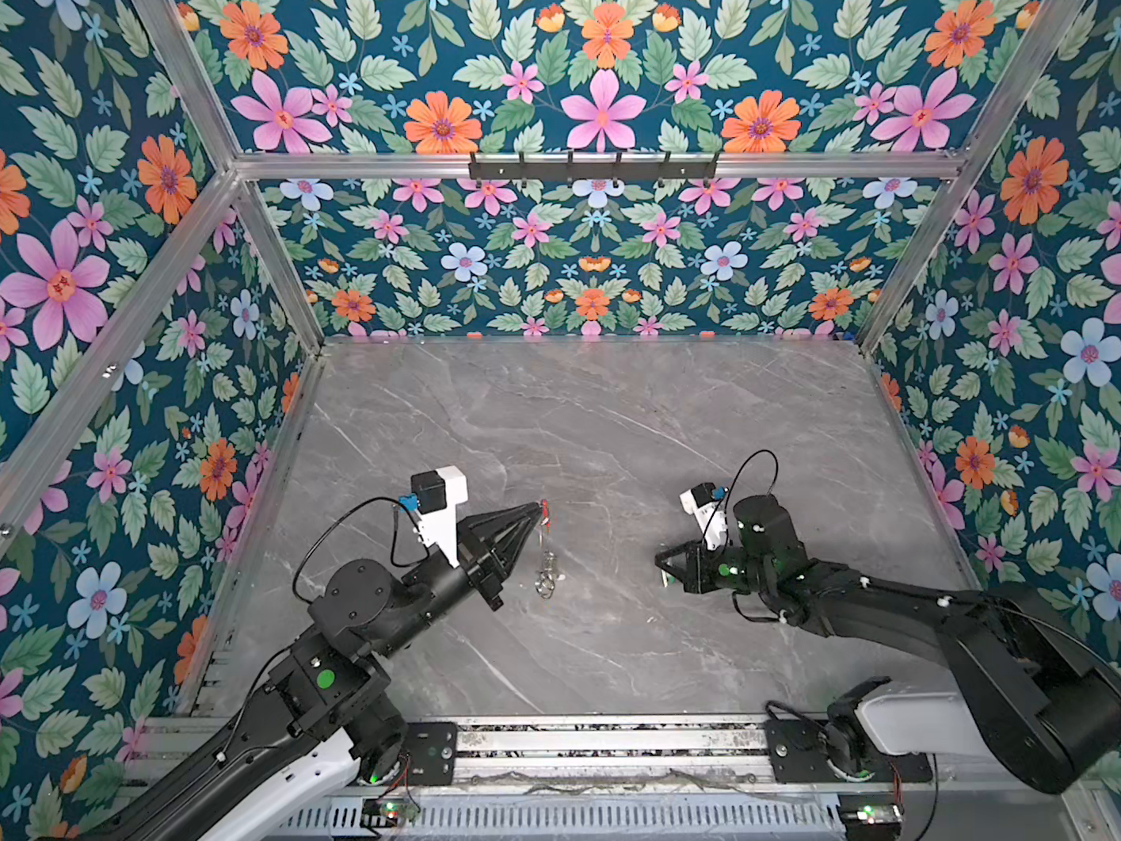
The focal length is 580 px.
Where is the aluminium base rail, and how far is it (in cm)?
(517, 779), 73.7 cm
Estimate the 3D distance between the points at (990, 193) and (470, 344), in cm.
95.3
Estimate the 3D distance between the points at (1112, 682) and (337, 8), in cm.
109.1
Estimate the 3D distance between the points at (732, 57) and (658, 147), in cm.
16.5
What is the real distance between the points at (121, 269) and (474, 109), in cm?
53.3
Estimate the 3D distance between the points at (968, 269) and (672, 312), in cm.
51.7
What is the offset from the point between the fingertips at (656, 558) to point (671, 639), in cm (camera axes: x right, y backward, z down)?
1.8, 2.4, 11.2
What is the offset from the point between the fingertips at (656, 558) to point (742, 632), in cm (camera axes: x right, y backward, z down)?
12.5, 1.9, 10.4
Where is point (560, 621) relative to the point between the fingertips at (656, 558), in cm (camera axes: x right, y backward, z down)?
-14.5, 0.8, 9.1
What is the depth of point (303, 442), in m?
1.082
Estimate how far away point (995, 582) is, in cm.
92.0
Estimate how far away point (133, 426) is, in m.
0.769
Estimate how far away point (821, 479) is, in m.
1.025
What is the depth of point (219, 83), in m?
0.861
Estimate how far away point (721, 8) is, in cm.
78.6
